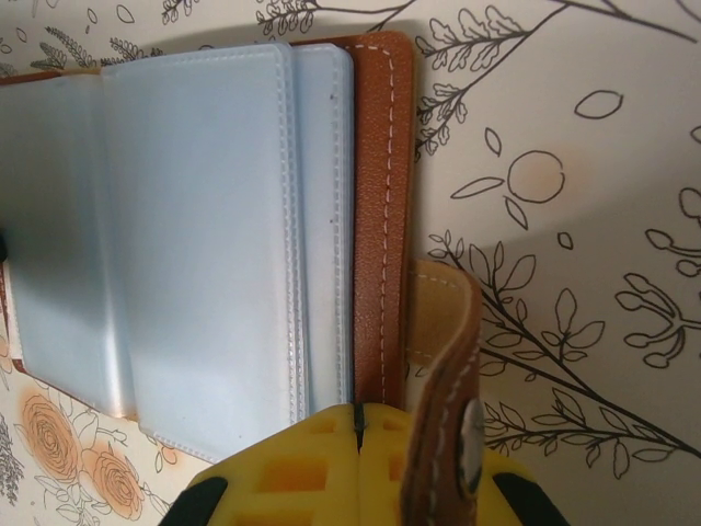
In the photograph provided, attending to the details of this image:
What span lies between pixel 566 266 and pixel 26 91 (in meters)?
0.138

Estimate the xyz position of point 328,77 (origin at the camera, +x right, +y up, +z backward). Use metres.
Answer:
(-0.004, 0.032, -0.074)

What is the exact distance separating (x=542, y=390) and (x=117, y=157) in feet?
0.344

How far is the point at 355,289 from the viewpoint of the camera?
0.270 ft

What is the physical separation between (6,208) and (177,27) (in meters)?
0.085

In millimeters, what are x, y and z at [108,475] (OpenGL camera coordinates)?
(-90, -78, -156)

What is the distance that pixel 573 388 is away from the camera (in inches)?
2.98

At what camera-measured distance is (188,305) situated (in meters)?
0.099

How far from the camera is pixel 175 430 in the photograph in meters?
0.113

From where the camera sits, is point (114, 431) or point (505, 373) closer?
point (505, 373)

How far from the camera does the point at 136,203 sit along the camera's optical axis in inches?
3.93

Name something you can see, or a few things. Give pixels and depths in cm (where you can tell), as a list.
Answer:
- snap strap [444, 384]
- cover [383, 197]: 7.7 cm

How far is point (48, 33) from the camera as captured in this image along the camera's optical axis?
0.122 meters

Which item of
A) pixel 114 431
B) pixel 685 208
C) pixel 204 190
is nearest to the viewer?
pixel 685 208

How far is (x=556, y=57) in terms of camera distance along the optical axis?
0.067 m

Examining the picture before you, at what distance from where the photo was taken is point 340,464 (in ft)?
0.217

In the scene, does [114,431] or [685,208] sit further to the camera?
[114,431]

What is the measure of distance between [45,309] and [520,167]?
5.59 inches
